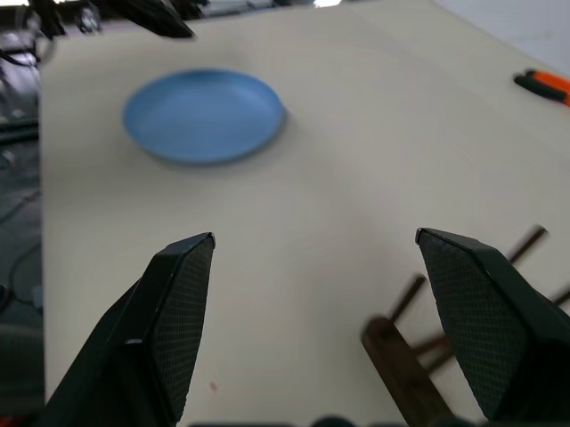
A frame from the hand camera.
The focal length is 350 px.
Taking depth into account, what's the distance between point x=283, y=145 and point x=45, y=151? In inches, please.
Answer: Looks like 10.4in.
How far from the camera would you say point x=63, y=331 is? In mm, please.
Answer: About 259mm.
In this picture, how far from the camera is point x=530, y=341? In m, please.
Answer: About 0.060m.
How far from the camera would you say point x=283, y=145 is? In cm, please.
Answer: Roughly 41.2cm from the viewpoint.
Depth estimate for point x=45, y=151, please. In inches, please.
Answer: Roughly 15.2in.
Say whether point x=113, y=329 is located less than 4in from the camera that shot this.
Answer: yes
